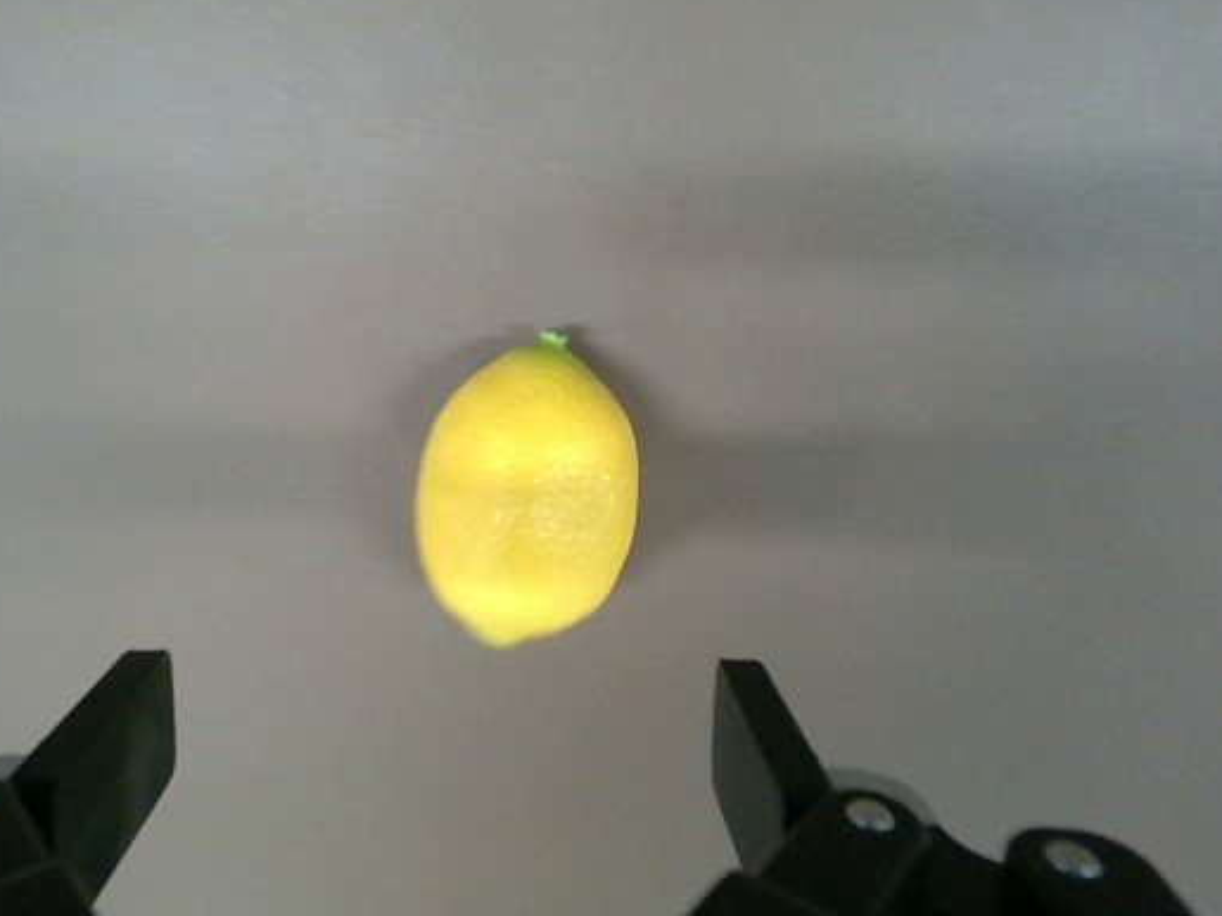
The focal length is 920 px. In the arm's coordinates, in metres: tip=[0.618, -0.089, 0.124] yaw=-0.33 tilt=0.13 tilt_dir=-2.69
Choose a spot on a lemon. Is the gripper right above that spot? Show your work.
Lemon: at (530, 454)
Spot straight below the gripper: (490, 545)
Gap right in the picture ≈ 0.011 m
Gap up in the picture ≈ 0.025 m
Picture right, in the arm's axes = (cos(yaw), sin(yaw)) = (cos(-0.33), sin(-0.33)) = (0.946, -0.324)
Picture up, in the arm's axes = (-sin(yaw), cos(yaw)) = (0.324, 0.946)
Move = gap right · picture right + gap up · picture up = 0.011 · (0.946, -0.324) + 0.025 · (0.324, 0.946) = (0.019, 0.020) m
Target = tip + move = (0.618, -0.089) + (0.019, 0.020) = (0.637, -0.069) m
Length of the move = √(0.019² + 0.020²) = 0.028 m
Lined up (within 0.02 m)? 0.028 ≥ 0.02, so no
